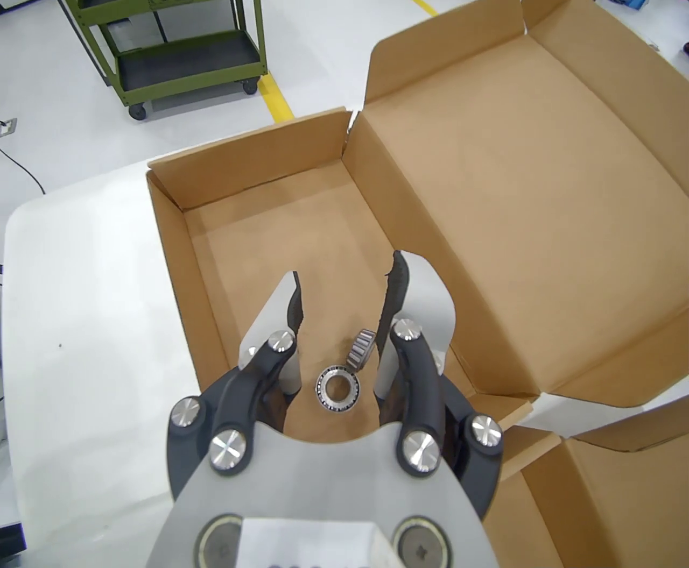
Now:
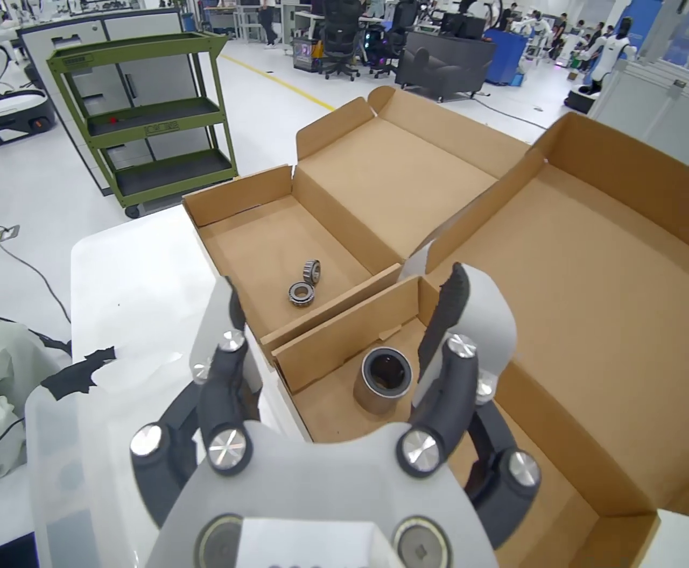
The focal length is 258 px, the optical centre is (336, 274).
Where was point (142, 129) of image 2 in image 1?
[146, 1]
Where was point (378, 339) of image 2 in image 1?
hidden
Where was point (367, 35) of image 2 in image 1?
out of view
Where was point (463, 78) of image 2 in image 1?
out of view
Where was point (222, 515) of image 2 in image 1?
on the gripper
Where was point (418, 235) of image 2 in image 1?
[577, 346]
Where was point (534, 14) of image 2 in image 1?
out of view
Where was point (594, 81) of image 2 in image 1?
out of view
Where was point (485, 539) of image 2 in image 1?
on the gripper
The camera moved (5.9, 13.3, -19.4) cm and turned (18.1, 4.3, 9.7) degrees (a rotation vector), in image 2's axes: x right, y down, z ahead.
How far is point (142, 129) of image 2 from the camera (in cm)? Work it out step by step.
Match in image 1: (146, 1)
Lens distortion: too large to triangulate
Depth: about 112.0 cm
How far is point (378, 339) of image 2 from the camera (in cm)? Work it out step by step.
Match in image 1: hidden, so can't triangulate
Depth: about 33.5 cm
